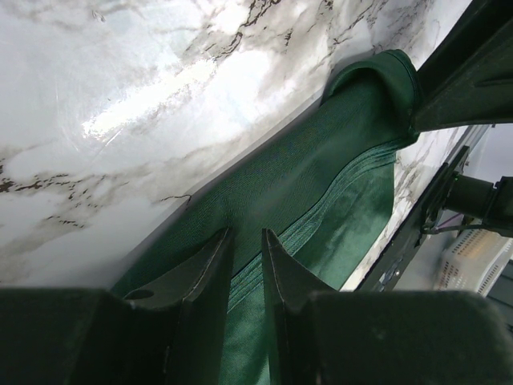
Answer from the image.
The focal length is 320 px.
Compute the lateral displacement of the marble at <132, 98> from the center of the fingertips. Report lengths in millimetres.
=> 33 mm left.
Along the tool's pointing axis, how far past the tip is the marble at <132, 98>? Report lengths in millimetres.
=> Approximately 6 mm.
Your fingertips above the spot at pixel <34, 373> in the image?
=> Yes.
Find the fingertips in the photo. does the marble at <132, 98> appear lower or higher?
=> Higher.
